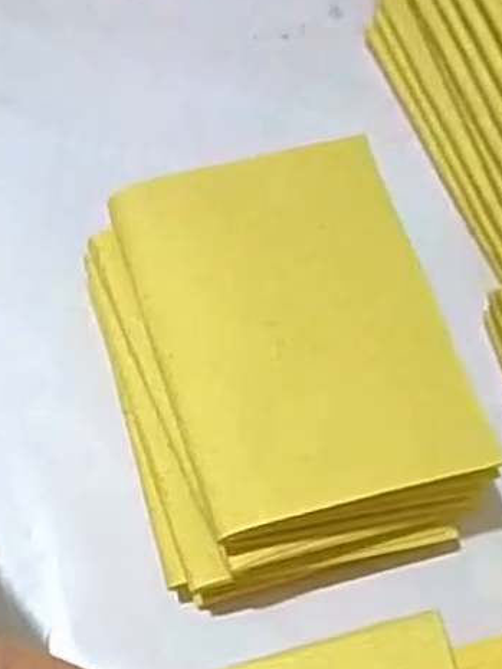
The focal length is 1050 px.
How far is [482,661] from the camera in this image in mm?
318

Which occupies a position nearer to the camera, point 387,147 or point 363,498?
point 363,498

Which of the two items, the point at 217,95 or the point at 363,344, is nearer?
the point at 363,344

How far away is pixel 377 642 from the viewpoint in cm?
30.9

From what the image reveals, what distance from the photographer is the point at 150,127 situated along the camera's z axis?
55.0 centimetres

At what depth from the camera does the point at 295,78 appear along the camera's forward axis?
0.561 meters

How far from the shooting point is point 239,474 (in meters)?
0.386

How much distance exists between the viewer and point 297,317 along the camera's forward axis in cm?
42.3

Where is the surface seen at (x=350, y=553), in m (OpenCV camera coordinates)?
(0.040, 0.087, 0.420)

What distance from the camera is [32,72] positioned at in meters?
0.553

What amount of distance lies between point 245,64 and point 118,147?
77mm

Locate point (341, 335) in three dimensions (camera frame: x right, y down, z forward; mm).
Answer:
(35, 1, 420)

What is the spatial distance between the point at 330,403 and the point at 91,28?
267 mm

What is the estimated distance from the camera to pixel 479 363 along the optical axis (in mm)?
521

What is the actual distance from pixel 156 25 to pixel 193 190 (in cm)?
15.8

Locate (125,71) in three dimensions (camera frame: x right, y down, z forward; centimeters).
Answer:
(-6.5, -13.2, 56.0)

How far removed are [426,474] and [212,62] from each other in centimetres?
26.7

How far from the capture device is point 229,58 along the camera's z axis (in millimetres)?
563

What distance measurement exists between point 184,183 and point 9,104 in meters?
0.146

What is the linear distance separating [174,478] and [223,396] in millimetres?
37

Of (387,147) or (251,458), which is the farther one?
(387,147)
